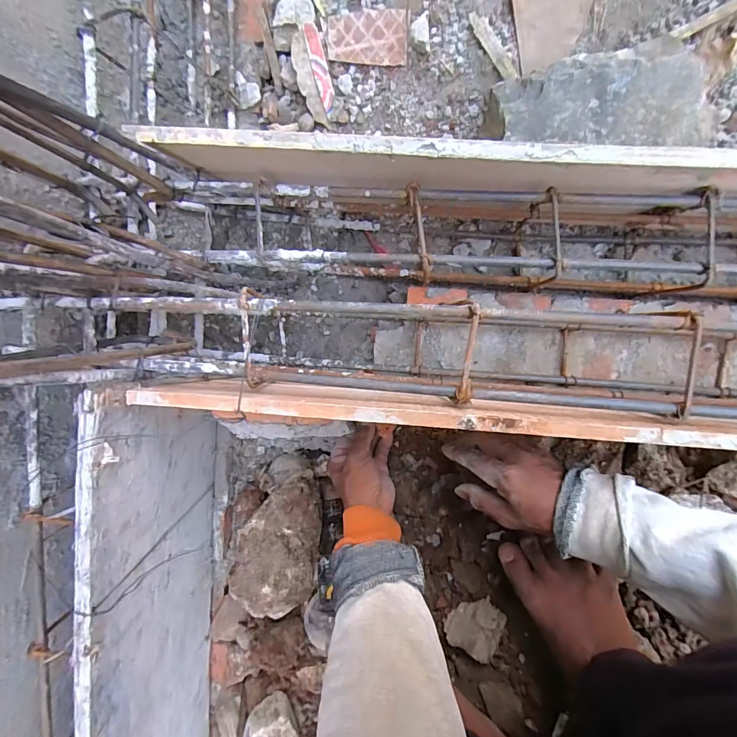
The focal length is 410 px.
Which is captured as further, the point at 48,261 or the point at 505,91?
the point at 505,91

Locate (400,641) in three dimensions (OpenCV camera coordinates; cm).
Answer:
(2.7, 23.3, 35.0)

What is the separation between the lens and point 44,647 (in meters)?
0.430

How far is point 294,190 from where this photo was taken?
42.6 centimetres

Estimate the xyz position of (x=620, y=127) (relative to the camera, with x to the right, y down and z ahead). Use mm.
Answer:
(288, -275, 469)

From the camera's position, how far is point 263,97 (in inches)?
24.31

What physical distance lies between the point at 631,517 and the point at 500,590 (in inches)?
9.88

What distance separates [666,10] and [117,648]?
3.005 ft

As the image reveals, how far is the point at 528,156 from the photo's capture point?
14.01 inches

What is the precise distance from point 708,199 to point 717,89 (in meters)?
0.253

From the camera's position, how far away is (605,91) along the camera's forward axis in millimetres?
452

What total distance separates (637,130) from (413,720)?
0.622 meters

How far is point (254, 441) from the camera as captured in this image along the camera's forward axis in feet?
2.026

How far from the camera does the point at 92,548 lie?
1.148 ft

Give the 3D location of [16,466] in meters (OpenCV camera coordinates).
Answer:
(-0.382, 0.106, 0.446)

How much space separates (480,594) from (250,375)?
1.371ft

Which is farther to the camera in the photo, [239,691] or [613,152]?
[239,691]

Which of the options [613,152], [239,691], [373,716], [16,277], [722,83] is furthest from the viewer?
[239,691]

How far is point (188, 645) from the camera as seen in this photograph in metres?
0.545

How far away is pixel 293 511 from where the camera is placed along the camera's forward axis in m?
0.531

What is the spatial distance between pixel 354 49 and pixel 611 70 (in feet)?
1.121

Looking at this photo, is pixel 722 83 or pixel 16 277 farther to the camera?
pixel 722 83

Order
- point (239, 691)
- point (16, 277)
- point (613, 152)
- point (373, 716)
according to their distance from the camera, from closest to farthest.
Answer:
point (16, 277), point (373, 716), point (613, 152), point (239, 691)
